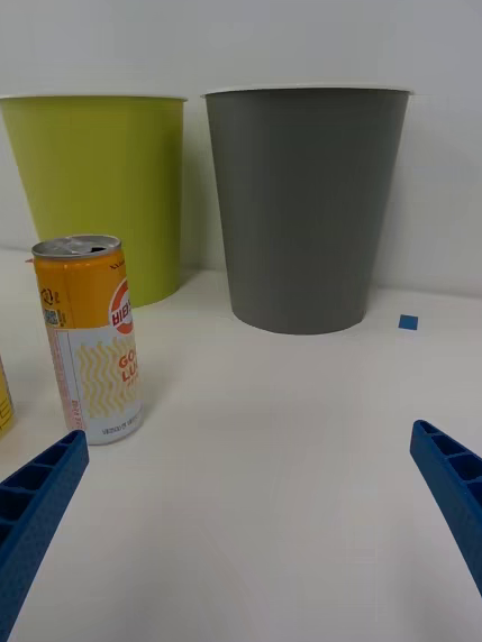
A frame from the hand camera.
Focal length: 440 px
distance the can at pixel (90, 338) to the spot at (126, 438): 3 in
distance the spot at (353, 336) to the spot at (183, 414): 8 in
distance the spot at (47, 280) to the spot at (308, 5): 17 in
distance the spot at (96, 576) to the spot at (343, 287): 13 in
